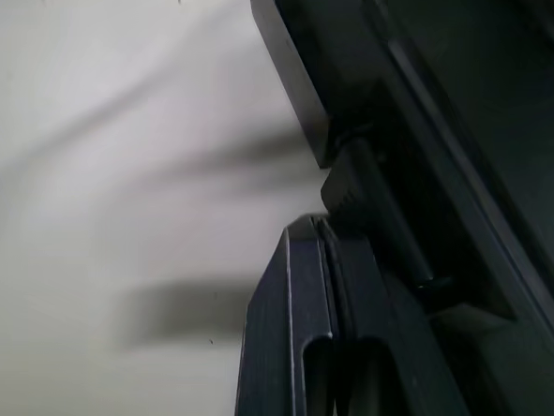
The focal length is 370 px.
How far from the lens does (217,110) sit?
0.11 metres

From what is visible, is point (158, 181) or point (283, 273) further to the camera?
point (158, 181)

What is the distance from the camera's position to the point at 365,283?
6.5 cm

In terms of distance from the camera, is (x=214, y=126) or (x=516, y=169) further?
(x=214, y=126)

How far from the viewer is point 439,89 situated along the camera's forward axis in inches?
2.76

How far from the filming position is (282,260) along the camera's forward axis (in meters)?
0.07

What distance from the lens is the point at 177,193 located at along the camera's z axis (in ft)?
0.34

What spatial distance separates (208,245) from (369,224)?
0.04 meters

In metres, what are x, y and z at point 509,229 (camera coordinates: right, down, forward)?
(0.038, 0.003, 0.062)

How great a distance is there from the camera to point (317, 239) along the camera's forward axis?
0.247ft

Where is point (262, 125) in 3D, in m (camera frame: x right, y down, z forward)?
(-0.004, -0.025, 0.112)

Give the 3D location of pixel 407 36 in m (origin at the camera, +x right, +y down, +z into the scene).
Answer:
(0.026, -0.035, 0.075)

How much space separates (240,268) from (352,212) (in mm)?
33

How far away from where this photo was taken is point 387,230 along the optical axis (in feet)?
0.24

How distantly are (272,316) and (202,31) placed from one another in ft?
0.34

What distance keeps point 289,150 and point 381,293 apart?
0.06 metres

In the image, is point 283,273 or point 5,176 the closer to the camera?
point 283,273

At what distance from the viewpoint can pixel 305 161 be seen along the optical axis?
105 millimetres

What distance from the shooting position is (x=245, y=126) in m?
0.11

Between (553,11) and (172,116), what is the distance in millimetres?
96
